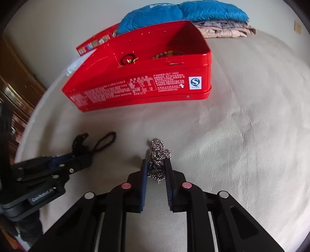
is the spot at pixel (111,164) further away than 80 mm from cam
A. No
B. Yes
B
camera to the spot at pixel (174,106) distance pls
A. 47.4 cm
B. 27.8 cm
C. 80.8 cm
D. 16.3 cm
D
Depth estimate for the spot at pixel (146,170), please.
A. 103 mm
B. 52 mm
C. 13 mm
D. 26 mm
A
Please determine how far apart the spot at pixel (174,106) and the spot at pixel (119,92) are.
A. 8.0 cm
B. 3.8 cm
A
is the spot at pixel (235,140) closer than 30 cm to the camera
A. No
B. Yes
B
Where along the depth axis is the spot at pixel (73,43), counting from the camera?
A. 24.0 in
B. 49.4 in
A
